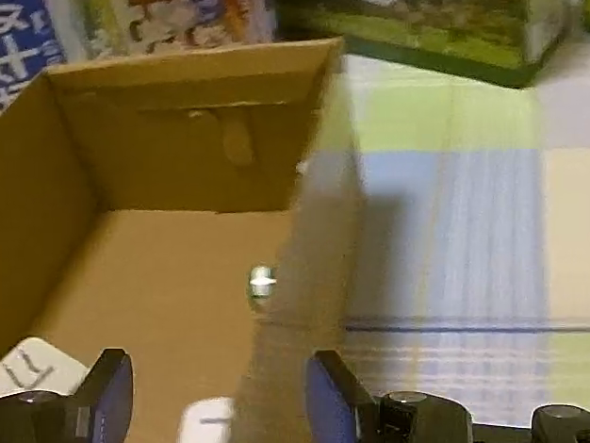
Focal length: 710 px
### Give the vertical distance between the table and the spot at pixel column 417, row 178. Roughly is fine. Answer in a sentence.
It's 0 mm up.

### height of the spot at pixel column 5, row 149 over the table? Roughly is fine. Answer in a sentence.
It's 112 mm up.

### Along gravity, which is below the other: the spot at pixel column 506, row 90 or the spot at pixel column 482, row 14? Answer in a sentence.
It's the spot at pixel column 506, row 90.

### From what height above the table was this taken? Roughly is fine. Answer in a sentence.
It's 312 mm up.

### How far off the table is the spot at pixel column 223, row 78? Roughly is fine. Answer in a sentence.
It's 113 mm up.

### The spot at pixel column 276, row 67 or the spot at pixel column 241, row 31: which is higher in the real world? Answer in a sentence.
The spot at pixel column 276, row 67 is higher.

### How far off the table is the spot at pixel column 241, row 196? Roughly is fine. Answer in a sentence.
It's 18 mm up.

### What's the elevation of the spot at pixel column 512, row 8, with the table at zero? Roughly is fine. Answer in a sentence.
Its height is 77 mm.

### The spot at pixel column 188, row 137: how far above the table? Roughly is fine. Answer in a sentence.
Its height is 70 mm.

